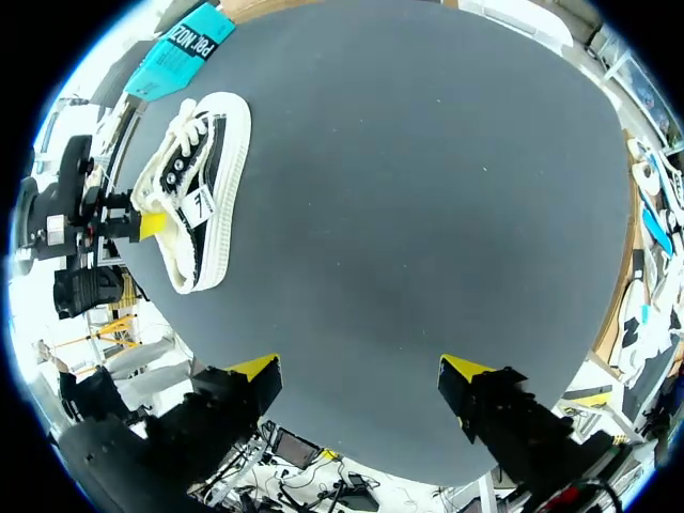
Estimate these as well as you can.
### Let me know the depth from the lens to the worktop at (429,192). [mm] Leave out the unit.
179

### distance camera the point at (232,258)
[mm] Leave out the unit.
232

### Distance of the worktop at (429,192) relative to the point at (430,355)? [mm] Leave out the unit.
145

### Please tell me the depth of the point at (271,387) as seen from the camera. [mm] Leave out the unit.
92

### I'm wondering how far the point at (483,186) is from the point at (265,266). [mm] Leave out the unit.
226

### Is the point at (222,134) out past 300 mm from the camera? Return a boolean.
false

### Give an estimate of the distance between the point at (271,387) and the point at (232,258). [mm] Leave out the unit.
188

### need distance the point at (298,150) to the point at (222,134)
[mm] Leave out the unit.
92

